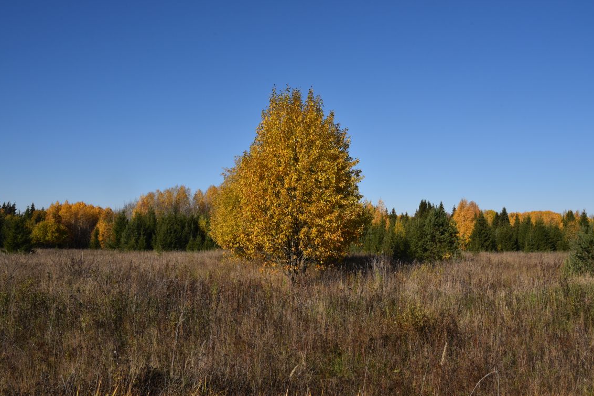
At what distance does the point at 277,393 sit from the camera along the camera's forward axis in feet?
11.7

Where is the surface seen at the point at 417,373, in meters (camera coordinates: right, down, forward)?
(1.41, 2.06, 4.43)

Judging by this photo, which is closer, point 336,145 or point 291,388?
point 291,388

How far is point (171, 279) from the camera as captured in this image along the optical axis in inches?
334

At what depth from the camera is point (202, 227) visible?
145 ft

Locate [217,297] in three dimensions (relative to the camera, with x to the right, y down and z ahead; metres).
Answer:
(-1.57, 1.98, 7.51)

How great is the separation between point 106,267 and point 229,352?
6798mm

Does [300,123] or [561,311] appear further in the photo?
[300,123]

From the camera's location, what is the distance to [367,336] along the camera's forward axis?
5363 millimetres

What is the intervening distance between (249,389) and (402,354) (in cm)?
228

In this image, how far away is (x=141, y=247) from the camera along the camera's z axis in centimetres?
3910

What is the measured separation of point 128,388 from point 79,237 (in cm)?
7510

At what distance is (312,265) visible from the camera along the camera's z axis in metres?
13.3

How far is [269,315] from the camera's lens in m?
6.35

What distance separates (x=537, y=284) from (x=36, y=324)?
9675 millimetres

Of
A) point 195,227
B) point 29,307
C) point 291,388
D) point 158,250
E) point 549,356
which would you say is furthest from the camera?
point 195,227

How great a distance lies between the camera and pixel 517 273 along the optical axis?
1199 centimetres

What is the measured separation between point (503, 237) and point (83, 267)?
158ft

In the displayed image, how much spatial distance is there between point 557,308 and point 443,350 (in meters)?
3.51

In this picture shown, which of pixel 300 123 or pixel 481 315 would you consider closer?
pixel 481 315

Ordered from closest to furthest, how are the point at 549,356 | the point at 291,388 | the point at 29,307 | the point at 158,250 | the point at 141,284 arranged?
the point at 291,388 → the point at 549,356 → the point at 29,307 → the point at 141,284 → the point at 158,250

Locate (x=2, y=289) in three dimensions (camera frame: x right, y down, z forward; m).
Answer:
(-5.34, 1.67, 6.85)

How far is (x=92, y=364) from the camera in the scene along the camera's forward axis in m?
3.98
